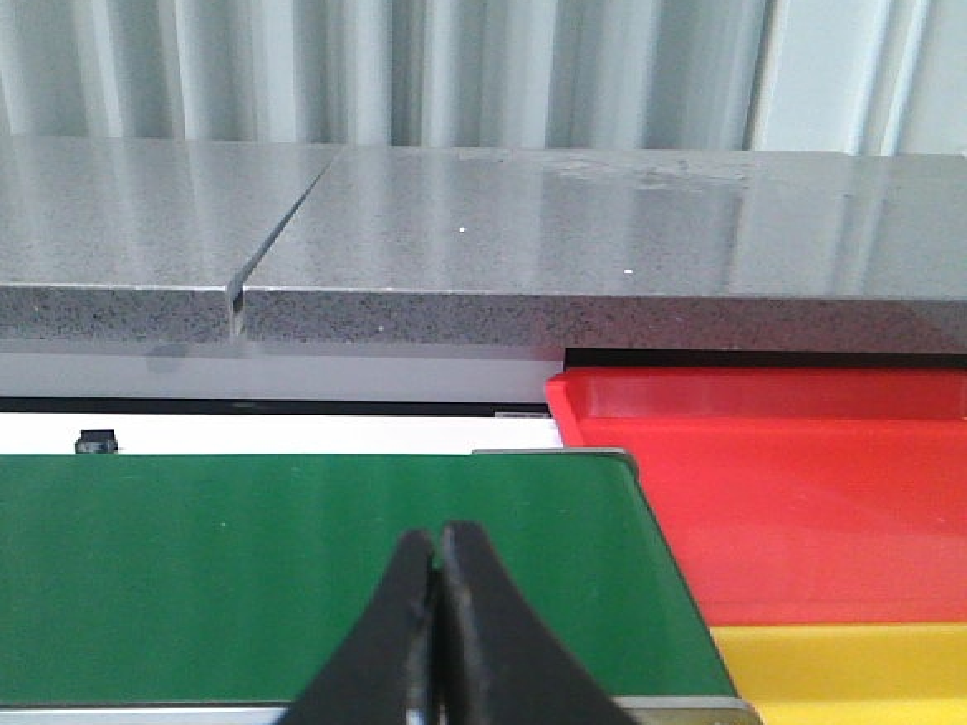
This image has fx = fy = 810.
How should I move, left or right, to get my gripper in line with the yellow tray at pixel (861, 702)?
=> right
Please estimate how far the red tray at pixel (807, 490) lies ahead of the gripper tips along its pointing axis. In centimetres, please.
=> around 32.1 centimetres
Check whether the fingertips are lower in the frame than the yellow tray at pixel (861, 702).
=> no
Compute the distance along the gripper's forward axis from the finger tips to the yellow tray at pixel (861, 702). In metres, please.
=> around 0.156 metres
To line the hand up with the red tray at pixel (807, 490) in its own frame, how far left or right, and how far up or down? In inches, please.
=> right 8.5 inches and down 6.4 inches
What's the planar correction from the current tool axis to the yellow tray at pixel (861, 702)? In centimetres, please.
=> right 16.7 centimetres and down 16.6 centimetres
